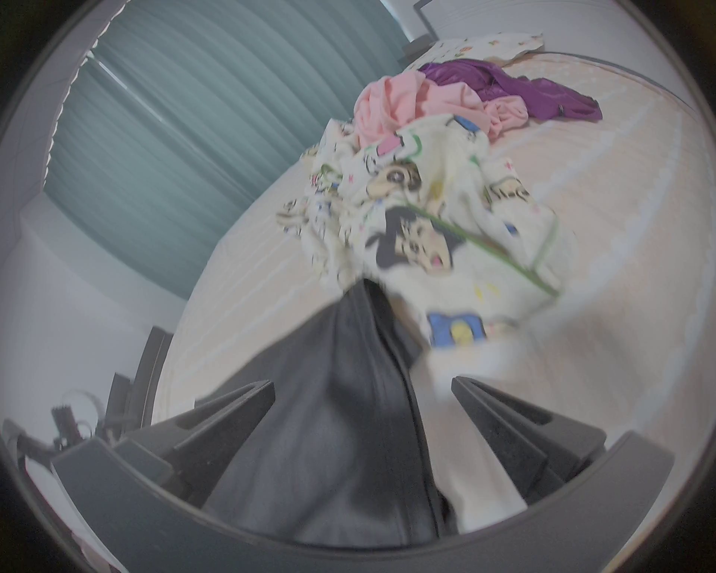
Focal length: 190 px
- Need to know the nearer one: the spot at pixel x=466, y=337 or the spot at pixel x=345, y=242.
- the spot at pixel x=466, y=337
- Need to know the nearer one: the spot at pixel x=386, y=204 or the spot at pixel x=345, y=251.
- the spot at pixel x=386, y=204
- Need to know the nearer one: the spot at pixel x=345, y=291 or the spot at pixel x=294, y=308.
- the spot at pixel x=345, y=291
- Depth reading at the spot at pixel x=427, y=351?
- 4.4 in
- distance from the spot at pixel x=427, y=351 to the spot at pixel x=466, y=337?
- 1.2 in
